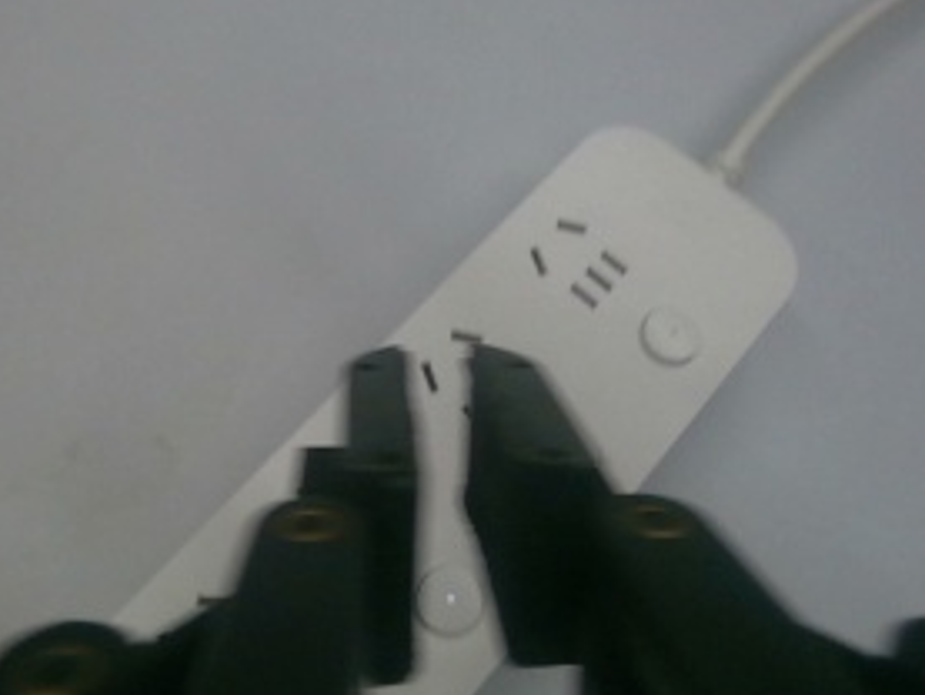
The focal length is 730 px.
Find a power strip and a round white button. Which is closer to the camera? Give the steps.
Power strip: pixel (629, 279), depth ≈ 18.3 cm
Round white button: pixel (449, 596), depth ≈ 15.7 cm
Depths: 15.7 < 18.3
Closer to the camera: round white button
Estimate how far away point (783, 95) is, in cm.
22.2
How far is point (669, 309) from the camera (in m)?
0.180
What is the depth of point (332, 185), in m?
0.225
